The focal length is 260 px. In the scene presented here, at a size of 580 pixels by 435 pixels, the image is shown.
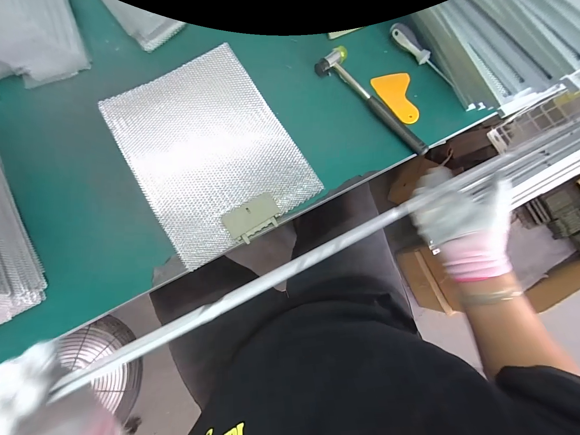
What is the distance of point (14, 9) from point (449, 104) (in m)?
0.709

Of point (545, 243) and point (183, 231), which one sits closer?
point (183, 231)

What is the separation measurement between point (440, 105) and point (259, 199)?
396 mm

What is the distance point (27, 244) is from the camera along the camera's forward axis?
1.327 ft

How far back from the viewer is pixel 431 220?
391 millimetres

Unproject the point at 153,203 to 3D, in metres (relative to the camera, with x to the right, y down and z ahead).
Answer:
(-0.213, -0.022, 0.411)

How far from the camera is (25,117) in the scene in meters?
0.462

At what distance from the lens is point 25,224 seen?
41.7 centimetres

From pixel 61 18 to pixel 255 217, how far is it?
475mm

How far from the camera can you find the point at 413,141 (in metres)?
0.446

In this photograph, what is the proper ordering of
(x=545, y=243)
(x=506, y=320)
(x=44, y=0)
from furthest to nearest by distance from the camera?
(x=545, y=243), (x=44, y=0), (x=506, y=320)

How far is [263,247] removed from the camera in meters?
1.139

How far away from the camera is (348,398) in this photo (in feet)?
0.758

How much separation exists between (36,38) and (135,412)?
121.4cm

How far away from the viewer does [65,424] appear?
0.213 meters

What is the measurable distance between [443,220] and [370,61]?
1.066 feet

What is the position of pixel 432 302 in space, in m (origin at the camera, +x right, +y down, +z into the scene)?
(0.551, 0.330, 1.020)

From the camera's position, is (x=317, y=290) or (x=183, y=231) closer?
(x=183, y=231)

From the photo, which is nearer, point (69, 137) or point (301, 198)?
point (301, 198)

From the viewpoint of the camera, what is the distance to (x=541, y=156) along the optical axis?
63.9 centimetres

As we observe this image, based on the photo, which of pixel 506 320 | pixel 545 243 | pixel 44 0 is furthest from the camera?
pixel 545 243

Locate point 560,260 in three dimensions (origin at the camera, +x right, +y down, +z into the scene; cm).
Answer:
(90.4, 14.4, 88.3)

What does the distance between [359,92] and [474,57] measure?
0.574 feet
